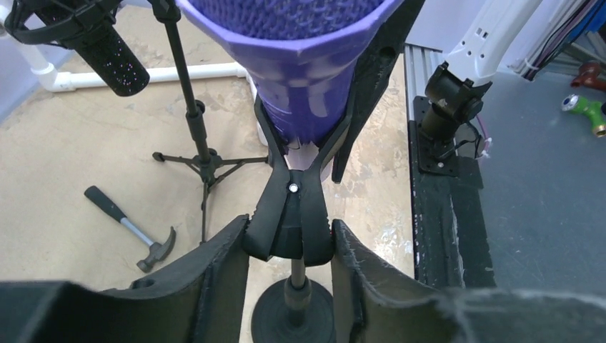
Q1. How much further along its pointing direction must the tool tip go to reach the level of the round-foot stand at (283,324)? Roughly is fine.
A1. 3 centimetres.

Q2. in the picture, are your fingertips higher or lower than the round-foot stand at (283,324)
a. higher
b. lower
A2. a

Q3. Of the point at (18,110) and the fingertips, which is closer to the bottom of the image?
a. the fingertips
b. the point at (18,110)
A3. a

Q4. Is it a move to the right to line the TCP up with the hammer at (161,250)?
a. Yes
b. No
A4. b

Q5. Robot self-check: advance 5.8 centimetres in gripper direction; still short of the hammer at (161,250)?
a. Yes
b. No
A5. a

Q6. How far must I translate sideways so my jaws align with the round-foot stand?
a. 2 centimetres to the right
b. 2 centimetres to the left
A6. b

